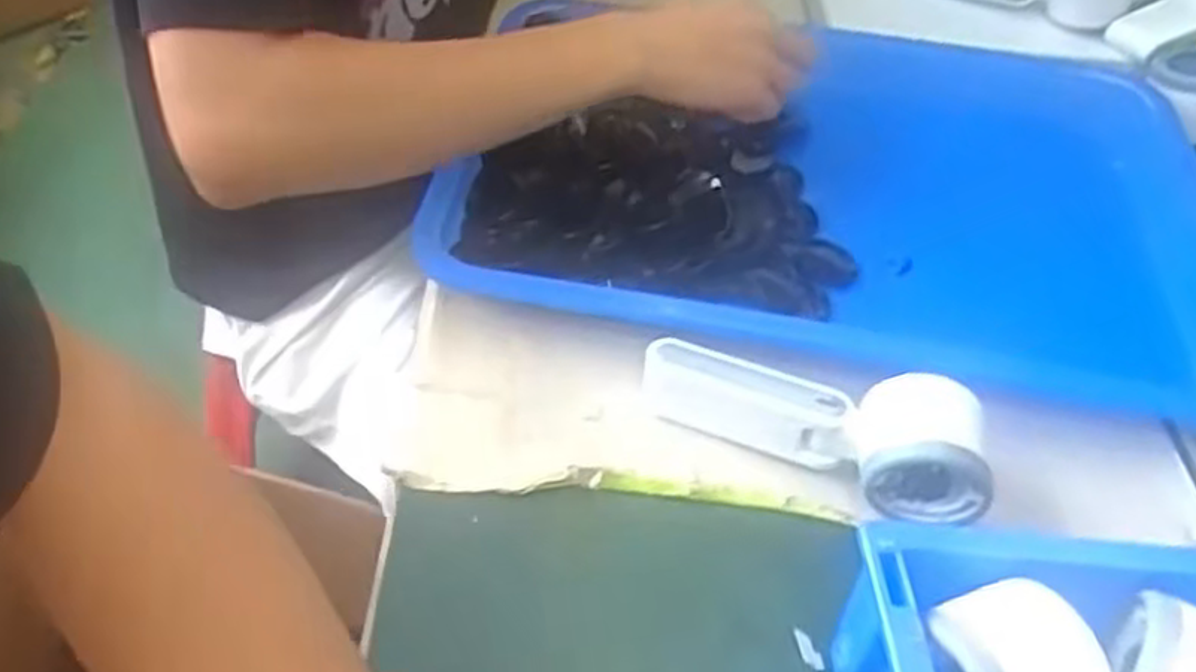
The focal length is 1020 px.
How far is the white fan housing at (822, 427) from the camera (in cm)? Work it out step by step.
Edges: (644, 404), (984, 452)
Actual size ≈ 17.4 cm
Apparent size = √((984 − 644)² + (452 − 404)²) = 343 px
Depth = focal length × actual size ÷ apparent size = 1020 × 17.4 ÷ 343 = 51.7 cm
